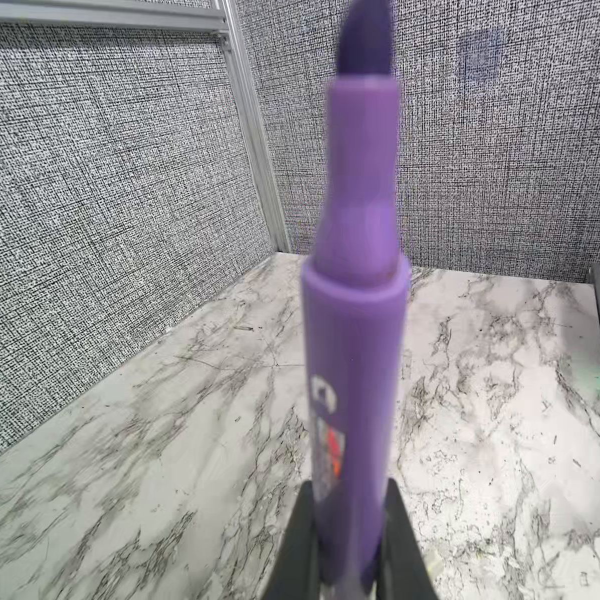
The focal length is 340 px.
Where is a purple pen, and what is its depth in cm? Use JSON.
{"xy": [347, 473], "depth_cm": 5.7}
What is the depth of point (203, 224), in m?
0.750
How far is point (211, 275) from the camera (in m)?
0.774
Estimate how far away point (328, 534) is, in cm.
6.5
